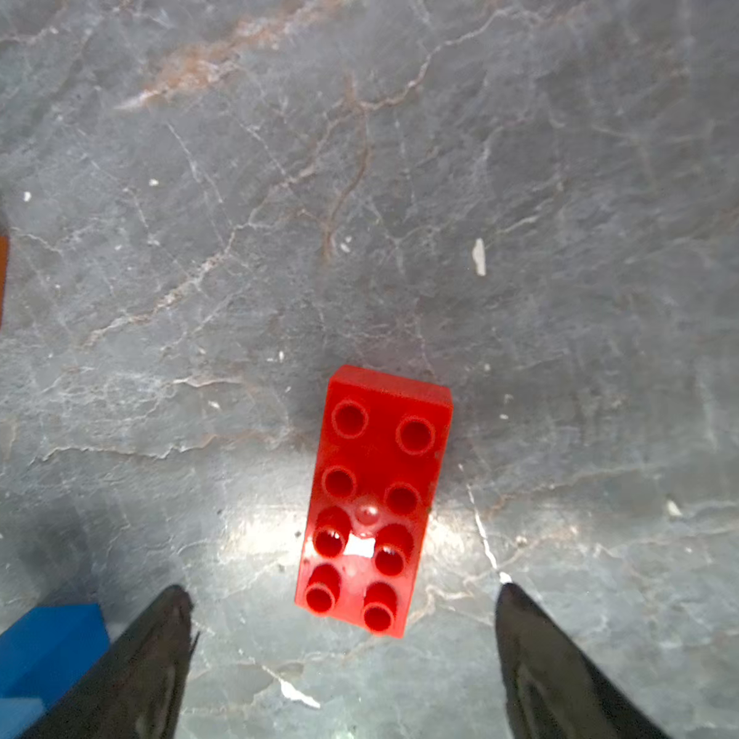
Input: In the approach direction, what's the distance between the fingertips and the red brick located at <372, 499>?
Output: 1.5 centimetres
